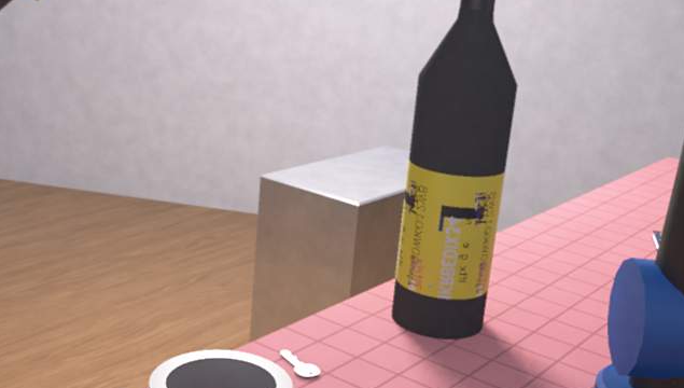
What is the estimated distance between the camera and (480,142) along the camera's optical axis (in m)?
0.79

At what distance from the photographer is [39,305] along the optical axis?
2.54 meters

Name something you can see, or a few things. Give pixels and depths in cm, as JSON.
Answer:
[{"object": "key", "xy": [301, 366], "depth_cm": 75.2}, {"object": "bottle", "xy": [455, 177], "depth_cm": 79.5}]

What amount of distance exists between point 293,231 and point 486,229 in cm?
112.8

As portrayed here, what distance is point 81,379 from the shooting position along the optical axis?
2166 millimetres

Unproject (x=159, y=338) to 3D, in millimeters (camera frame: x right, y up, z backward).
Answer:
(-486, -387, -2415)

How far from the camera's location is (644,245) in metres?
1.17

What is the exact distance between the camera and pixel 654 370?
0.66 metres

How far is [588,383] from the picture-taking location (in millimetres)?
779

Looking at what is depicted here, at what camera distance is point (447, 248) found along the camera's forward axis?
81.3 centimetres

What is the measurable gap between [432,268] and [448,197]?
6.8 cm

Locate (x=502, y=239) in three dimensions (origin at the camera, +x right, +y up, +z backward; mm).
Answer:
(199, -57, -1136)

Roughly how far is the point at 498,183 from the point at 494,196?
12 millimetres

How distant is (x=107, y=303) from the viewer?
2.60m
